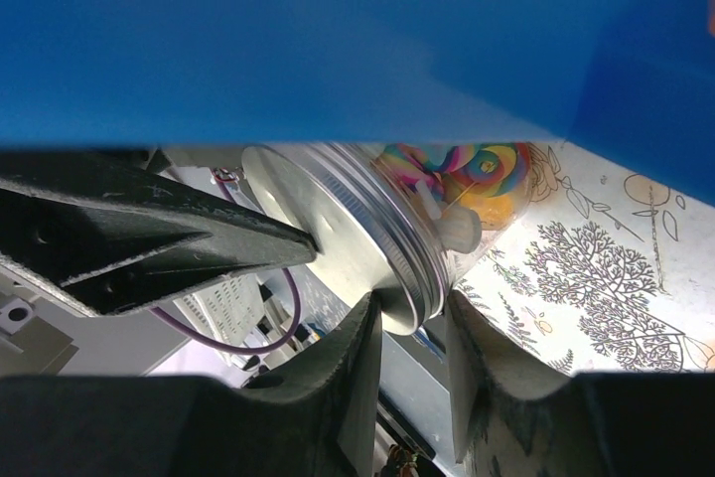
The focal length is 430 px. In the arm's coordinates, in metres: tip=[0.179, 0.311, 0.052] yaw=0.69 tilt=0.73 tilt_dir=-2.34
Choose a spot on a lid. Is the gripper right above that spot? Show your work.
Lid: at (321, 191)
Going straight down, the gripper lands at: (503, 208)
Offset right in the image ≈ -0.020 m
Offset up in the image ≈ 0.049 m
Image right, in the arm's axes = (cos(yaw), sin(yaw)) = (cos(0.69), sin(0.69)) = (0.771, 0.637)
Image up, in the arm's axes = (-sin(yaw), cos(yaw)) = (-0.637, 0.771)
Move = offset right × image right + offset up × image up = -0.020 × (0.771, 0.637) + 0.049 × (-0.637, 0.771) = (-0.047, 0.025) m
Goal = tip + move = (0.179, 0.311) + (-0.047, 0.025) = (0.132, 0.336) m
Length of the move = √((-0.047)² + 0.025²) = 0.053 m
Lined up (within 0.02 m)? 0.053 ≥ 0.02, so no
